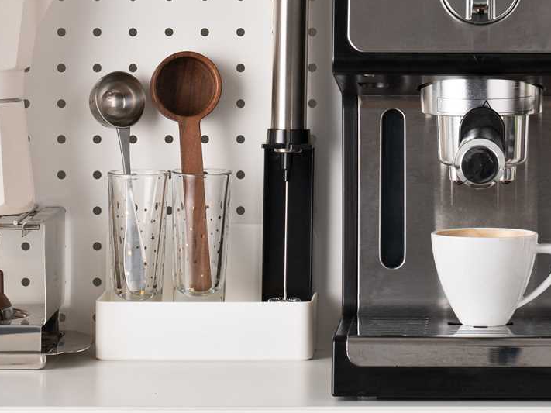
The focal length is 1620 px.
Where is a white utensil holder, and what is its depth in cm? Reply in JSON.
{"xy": [210, 318], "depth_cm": 106.7}
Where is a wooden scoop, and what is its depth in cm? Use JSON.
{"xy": [189, 108], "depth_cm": 112.8}
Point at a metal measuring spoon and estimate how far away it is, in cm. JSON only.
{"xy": [121, 116], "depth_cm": 112.4}
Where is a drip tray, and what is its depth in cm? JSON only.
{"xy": [480, 343], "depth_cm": 97.1}
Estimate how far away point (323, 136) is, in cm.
113.7
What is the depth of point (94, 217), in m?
1.142
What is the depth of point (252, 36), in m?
1.139
